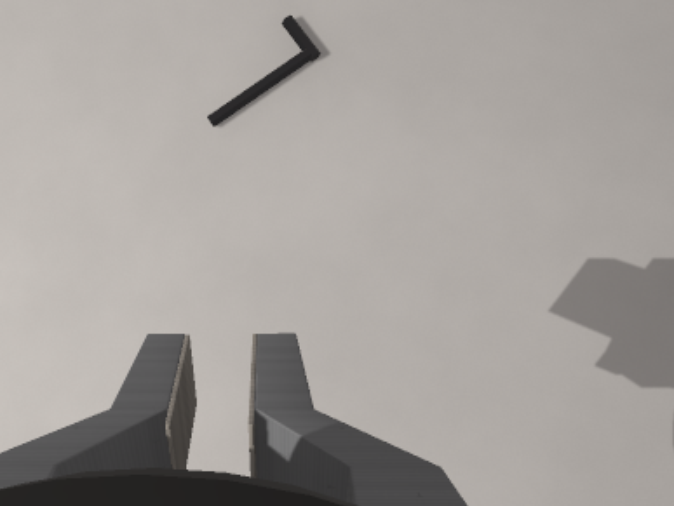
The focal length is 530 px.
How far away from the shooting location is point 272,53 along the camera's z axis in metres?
0.213

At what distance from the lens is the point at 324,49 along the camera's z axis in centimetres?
21.5

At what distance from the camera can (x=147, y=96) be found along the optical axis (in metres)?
0.208

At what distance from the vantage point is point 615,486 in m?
0.205

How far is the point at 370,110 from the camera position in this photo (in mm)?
214

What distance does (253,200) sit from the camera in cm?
20.6

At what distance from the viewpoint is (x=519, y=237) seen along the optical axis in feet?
0.697

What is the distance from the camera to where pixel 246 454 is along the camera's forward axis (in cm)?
19.6
